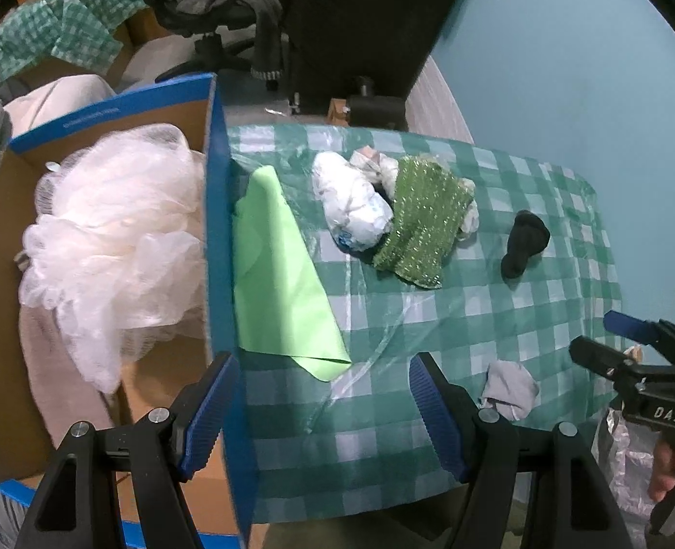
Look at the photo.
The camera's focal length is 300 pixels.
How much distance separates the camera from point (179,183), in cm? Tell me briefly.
14.2 cm or so.

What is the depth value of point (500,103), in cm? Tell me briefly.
Close to 60.0 cm.

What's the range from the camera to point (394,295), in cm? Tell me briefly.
Its depth is about 27.4 cm.

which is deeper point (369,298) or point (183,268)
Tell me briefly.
Probably point (369,298).

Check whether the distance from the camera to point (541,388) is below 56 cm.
Yep

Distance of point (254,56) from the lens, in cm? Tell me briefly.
I'd estimate 93.6 cm.

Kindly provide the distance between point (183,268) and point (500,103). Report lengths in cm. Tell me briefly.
My estimate is 81.7 cm.

